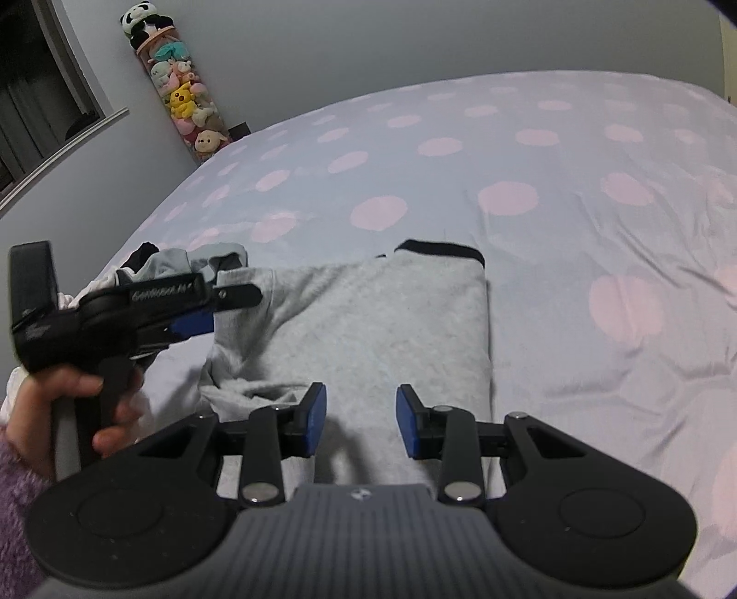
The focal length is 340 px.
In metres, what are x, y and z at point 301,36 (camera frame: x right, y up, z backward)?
(-0.309, 1.284, -1.166)

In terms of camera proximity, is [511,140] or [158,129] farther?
[158,129]

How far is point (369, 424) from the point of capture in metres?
0.192

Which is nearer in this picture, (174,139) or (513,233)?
(513,233)

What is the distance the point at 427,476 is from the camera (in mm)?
148

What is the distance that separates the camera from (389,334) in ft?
0.760

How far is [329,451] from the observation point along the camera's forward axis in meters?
0.188

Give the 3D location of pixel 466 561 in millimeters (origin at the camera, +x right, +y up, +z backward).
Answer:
(14, -36, -40)

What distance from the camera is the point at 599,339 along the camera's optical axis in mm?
178

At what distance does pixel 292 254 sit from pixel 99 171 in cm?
154.9

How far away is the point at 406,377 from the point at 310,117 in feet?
2.684

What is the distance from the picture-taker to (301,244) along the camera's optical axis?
1.142 feet

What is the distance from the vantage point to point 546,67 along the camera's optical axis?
1018 millimetres

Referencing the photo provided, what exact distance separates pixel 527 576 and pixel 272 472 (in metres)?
0.052

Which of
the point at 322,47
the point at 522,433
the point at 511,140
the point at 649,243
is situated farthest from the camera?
the point at 322,47

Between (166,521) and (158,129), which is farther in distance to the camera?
(158,129)

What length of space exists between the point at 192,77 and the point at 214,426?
2005 mm

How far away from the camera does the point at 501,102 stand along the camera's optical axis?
19.34 inches

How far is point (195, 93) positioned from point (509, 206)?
1866 millimetres

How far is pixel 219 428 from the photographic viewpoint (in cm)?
8.4

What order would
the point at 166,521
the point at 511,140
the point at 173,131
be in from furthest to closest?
1. the point at 173,131
2. the point at 511,140
3. the point at 166,521

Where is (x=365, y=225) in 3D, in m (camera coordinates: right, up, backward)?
(-0.003, 0.091, -0.334)

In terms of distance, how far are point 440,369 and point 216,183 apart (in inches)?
25.87
